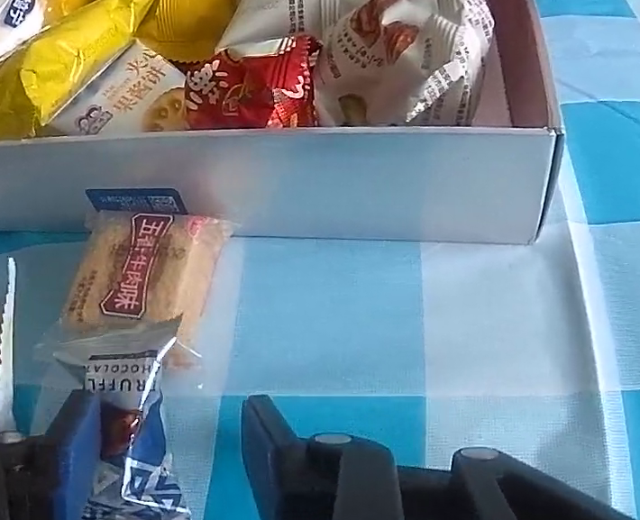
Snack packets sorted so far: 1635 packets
### Distance between the point at (196, 300) and the snack box at (266, 184) please
(Unit: millimetres)
I get 39 mm.

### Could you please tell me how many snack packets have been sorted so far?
1635 packets

### Find the distance between the snack box at (266, 184) and the camera. (Unit: millimetres)
That's 194 mm.

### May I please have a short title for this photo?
Packaged snacks and a gripper

### The truffle chocolate sachet at (126, 427) vs the point at (144, 278): is the first one nearer the camera?
yes

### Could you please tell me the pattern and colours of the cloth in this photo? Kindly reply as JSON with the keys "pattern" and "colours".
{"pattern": "checked", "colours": ["blue", "white"]}

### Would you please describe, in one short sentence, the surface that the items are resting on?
The items are resting on a surface covered with a checked cloth.

